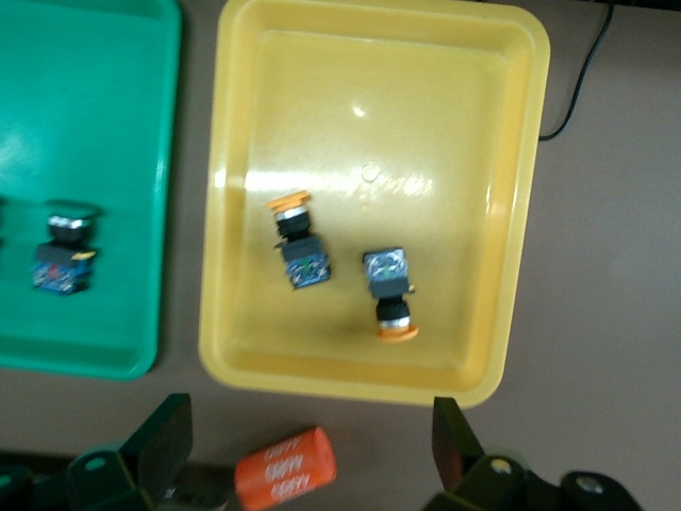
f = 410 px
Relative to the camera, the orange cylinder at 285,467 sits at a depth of 360 mm.
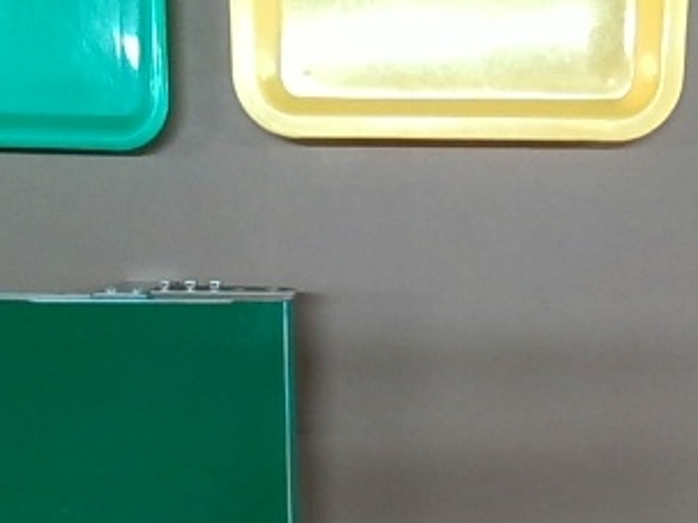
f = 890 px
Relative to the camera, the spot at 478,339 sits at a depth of 571 mm.
